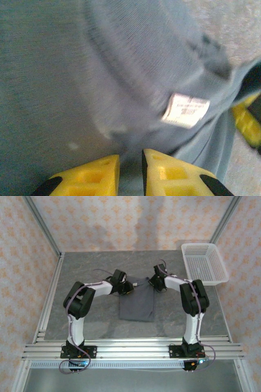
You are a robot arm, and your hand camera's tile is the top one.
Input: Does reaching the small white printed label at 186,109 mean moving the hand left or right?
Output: right
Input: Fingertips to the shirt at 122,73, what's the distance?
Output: roughly 50 mm
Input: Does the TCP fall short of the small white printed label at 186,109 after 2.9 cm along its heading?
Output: yes
